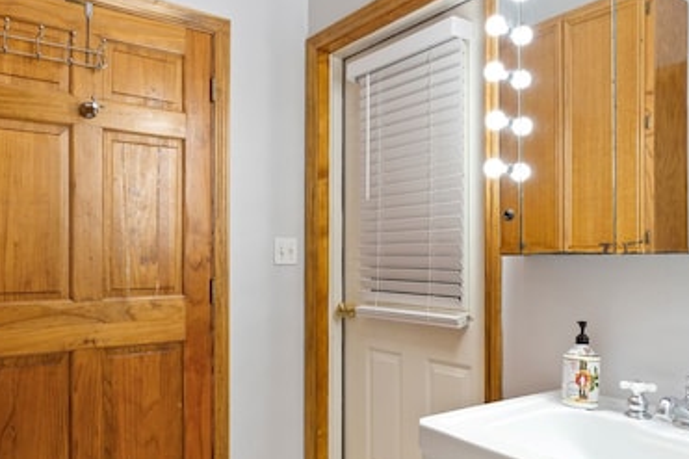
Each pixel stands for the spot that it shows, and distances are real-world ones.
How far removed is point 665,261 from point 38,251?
6.08 ft

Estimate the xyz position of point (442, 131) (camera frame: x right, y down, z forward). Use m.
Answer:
(0.34, -0.33, 2.10)

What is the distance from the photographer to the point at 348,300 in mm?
2573

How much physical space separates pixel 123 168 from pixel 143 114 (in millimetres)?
209

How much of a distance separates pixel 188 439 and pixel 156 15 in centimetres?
157

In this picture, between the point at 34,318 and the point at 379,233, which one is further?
the point at 379,233

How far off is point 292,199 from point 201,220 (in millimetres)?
428

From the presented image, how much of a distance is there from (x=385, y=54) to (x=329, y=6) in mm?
414

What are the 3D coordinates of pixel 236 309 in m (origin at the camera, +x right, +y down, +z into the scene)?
(-0.43, 0.32, 2.40)

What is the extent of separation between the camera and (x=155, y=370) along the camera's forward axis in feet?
7.24

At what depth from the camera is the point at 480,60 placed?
6.56ft

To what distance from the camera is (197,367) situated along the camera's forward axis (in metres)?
2.29

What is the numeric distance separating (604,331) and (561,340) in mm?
129

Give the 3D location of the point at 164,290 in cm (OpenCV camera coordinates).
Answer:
(-67, 23, 225)

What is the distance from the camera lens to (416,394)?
2186mm

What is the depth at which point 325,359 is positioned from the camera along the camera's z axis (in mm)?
2537

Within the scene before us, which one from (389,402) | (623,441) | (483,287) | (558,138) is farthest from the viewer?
(389,402)

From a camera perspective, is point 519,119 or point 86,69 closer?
point 519,119

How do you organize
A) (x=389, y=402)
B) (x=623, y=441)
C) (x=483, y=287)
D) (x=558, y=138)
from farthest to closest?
1. (x=389, y=402)
2. (x=483, y=287)
3. (x=558, y=138)
4. (x=623, y=441)

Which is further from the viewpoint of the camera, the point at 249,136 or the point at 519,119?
the point at 249,136

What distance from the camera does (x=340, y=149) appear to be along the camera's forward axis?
2.63 metres

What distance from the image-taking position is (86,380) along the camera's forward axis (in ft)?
6.78

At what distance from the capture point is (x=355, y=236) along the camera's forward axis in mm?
2541
